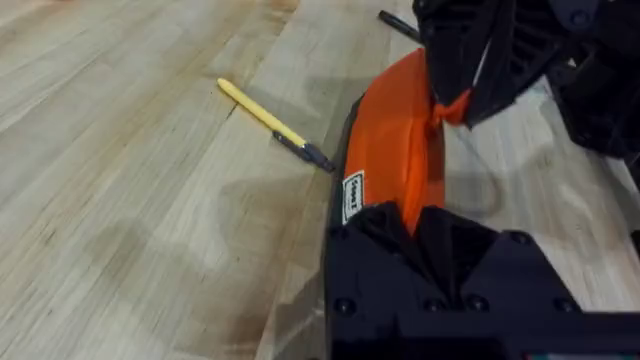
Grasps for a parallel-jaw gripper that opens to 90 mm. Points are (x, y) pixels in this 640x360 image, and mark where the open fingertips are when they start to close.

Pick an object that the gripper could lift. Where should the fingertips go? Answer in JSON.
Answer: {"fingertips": [[256, 132], [286, 121]]}

